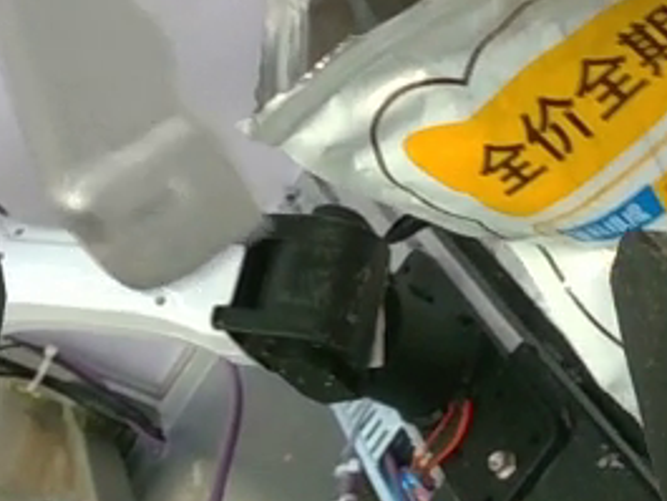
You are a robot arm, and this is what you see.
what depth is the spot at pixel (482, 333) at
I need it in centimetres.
62.3 centimetres
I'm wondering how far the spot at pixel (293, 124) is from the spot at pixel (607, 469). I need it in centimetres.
29.7 centimetres
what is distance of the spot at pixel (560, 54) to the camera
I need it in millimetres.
273 millimetres
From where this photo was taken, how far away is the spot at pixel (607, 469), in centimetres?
52.3 centimetres
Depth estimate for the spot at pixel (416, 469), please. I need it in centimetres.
63.5 centimetres
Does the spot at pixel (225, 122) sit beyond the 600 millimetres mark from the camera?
Yep
